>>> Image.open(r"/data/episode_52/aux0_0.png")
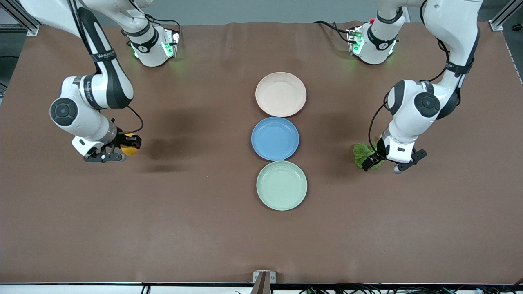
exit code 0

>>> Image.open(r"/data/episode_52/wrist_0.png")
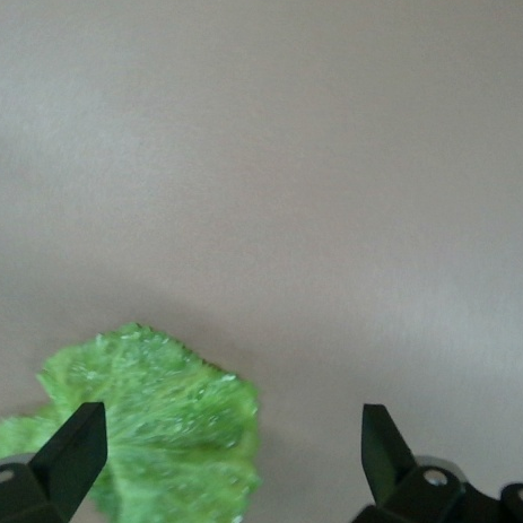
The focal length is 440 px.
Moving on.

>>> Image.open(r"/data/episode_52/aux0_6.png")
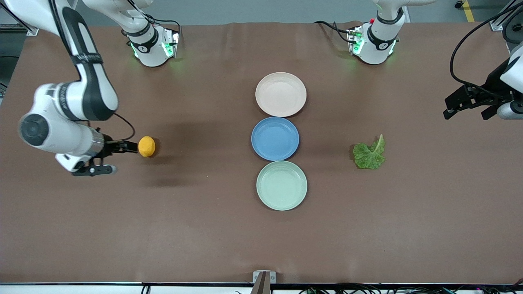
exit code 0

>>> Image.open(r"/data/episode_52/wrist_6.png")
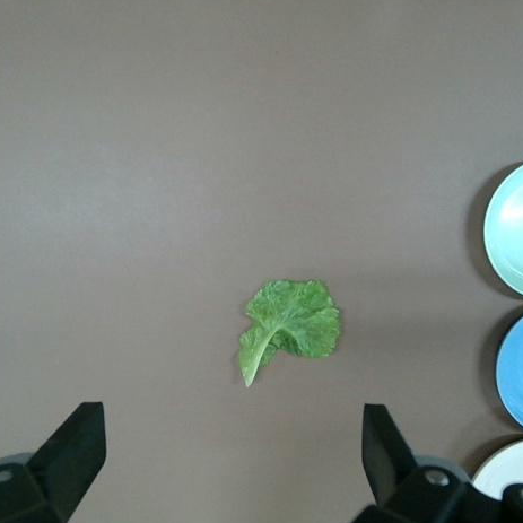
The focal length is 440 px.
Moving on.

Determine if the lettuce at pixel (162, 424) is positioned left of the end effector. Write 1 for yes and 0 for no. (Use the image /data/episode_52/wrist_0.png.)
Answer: 1
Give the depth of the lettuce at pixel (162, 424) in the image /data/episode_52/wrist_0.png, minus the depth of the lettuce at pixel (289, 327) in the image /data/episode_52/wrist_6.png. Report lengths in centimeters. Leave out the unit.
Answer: -37.2
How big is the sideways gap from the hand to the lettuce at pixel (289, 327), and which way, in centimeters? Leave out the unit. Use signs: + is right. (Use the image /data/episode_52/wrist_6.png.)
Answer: 4.9
